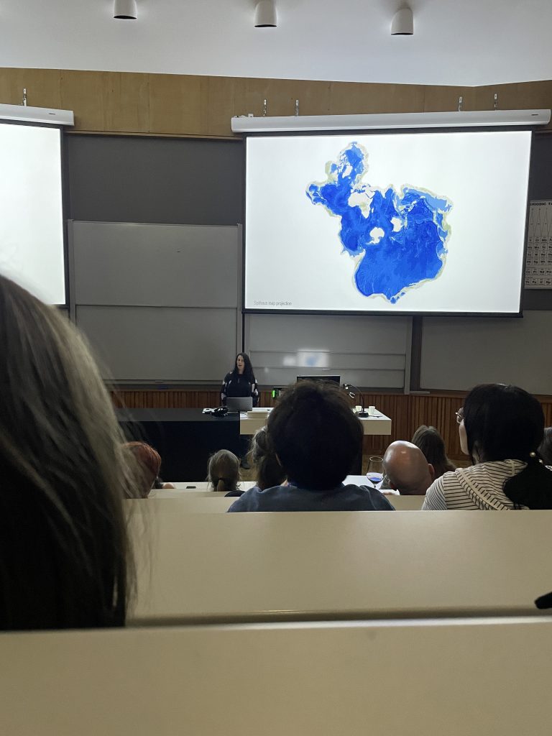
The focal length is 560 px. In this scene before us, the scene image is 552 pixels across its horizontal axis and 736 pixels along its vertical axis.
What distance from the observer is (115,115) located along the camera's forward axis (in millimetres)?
5914

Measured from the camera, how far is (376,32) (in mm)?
3438

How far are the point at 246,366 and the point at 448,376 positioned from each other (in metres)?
2.25

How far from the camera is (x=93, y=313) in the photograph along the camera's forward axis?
5949mm

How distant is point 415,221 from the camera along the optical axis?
570 cm

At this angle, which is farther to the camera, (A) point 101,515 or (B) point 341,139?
(B) point 341,139

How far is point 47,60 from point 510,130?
13.7 feet

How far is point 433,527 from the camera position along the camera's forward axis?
59 centimetres

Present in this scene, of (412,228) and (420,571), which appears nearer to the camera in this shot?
(420,571)

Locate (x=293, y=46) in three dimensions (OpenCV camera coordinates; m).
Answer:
(0.12, -2.11, 3.66)

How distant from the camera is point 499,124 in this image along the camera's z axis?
538 centimetres

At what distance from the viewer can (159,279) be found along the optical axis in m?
5.91

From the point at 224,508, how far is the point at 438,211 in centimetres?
537

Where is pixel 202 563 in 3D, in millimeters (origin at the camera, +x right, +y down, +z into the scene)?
(-68, 180, 512)

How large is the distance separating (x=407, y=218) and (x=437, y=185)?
1.40ft

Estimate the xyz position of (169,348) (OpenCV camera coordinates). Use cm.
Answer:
(-114, -21, 600)

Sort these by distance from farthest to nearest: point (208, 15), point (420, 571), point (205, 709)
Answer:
point (208, 15) > point (420, 571) > point (205, 709)

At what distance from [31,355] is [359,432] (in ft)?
3.53

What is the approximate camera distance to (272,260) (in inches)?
229

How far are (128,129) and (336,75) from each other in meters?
2.71

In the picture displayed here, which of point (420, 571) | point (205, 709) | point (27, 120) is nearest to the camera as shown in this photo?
point (205, 709)

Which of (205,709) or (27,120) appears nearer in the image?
(205,709)

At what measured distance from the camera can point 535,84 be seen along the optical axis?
589 centimetres
